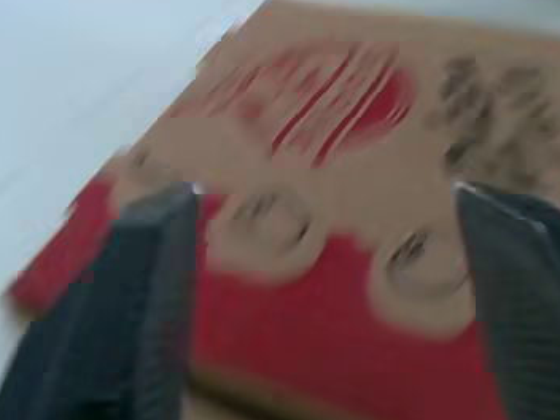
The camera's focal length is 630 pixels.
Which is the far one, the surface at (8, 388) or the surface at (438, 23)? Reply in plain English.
Looking at the surface at (8, 388) and the surface at (438, 23), the one further back is the surface at (438, 23).
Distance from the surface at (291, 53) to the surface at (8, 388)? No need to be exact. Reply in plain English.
The segment joining the surface at (8, 388) and the surface at (291, 53) has a length of 210 mm.
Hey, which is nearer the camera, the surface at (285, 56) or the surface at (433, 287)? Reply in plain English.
In the depth comparison of the surface at (285, 56) and the surface at (433, 287), the closer one is the surface at (433, 287).
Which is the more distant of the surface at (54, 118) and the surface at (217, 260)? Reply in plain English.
Between the surface at (54, 118) and the surface at (217, 260), the greater distance from the camera belongs to the surface at (54, 118).
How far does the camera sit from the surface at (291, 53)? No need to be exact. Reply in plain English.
The surface at (291, 53) sits 254 mm from the camera.
